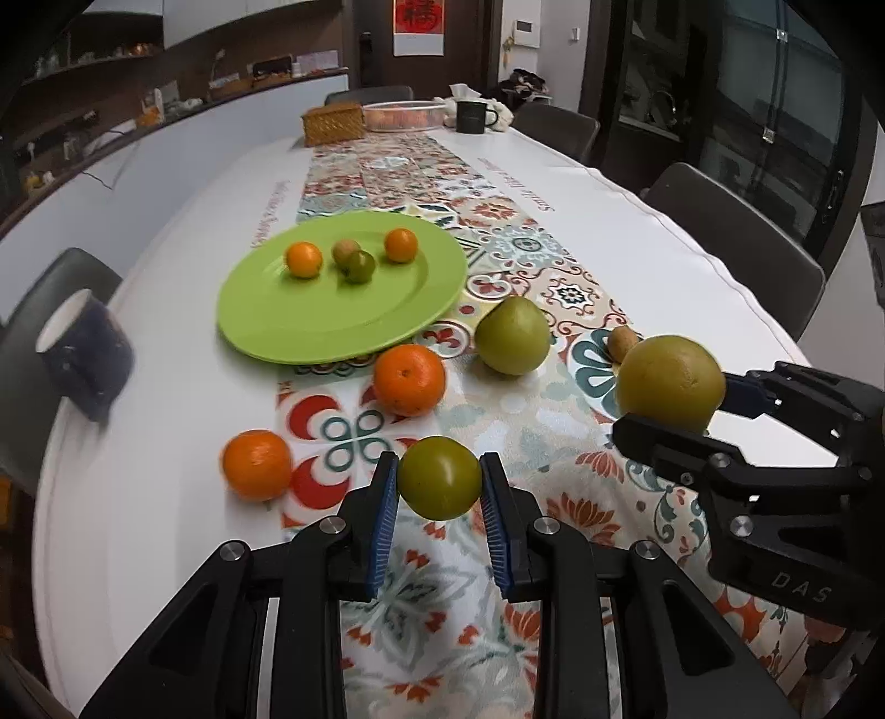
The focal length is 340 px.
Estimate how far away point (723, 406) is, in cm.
11.7
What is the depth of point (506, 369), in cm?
20.5
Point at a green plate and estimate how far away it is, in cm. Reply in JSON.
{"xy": [281, 318], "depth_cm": 25.1}
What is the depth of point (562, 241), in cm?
35.1
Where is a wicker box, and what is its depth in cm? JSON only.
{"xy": [330, 123], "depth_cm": 66.6}
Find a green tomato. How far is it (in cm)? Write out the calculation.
Pixel: (437, 475)
Endpoints: (409, 448), (469, 508)
Apparent size = √((469 - 409)² + (508 - 448)²) = 85 px
Physical size ≈ 2.9 cm
Distance from the camera = focal length × physical size / apparent size = 340 × 2.9 / 85 = 11.6 cm
